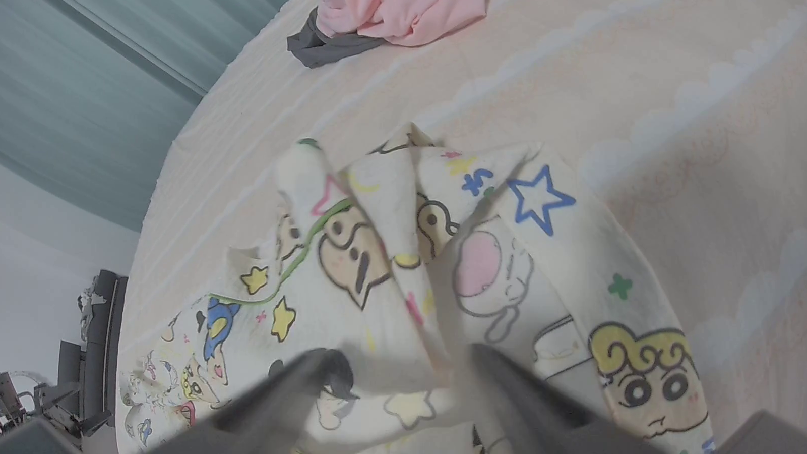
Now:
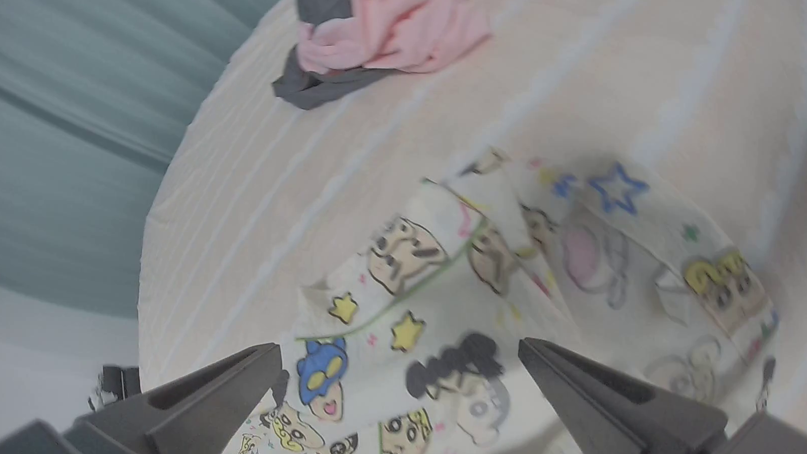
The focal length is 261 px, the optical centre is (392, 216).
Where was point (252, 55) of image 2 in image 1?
[295, 8]
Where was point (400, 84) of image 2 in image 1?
[384, 55]
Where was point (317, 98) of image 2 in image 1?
[317, 57]
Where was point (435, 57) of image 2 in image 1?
[414, 30]
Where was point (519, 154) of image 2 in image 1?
[450, 140]
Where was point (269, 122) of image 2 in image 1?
[281, 74]
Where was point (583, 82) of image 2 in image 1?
[555, 75]
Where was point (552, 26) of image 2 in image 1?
[549, 14]
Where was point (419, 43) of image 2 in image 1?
[400, 14]
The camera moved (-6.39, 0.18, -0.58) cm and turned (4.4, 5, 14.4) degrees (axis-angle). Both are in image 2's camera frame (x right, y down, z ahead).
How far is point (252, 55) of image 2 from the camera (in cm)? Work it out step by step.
Match in image 1: (295, 8)
Lens distortion: too large to triangulate
Depth ≈ 60.2 cm
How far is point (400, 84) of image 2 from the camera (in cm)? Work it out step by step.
Match in image 1: (384, 55)
Lens distortion: too large to triangulate
Depth ≈ 21.7 cm
